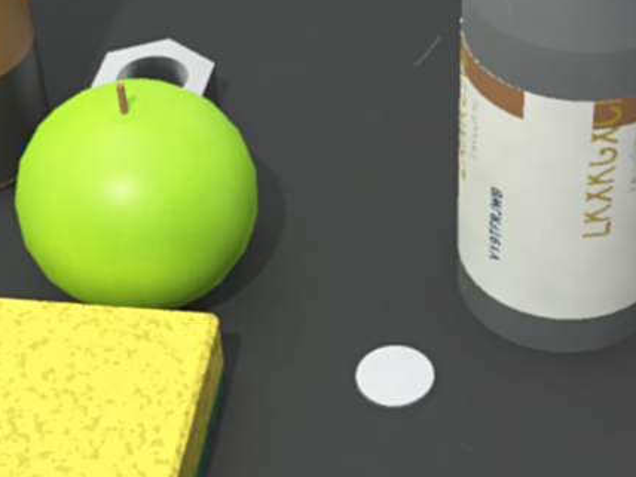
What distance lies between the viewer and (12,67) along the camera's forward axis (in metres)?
0.54

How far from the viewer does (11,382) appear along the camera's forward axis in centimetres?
47.0

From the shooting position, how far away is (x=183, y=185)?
48.2cm

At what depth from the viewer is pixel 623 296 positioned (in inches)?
19.37

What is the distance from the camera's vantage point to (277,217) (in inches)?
21.79

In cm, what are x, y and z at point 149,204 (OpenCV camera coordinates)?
(-4.8, -1.0, 47.9)

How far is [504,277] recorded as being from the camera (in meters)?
0.49

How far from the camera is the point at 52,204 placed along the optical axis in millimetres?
485

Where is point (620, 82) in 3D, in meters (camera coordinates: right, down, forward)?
(0.079, -0.041, 0.432)

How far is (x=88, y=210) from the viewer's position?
18.88 inches

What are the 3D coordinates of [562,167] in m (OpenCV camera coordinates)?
(0.067, -0.020, 0.452)

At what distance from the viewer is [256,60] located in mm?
615
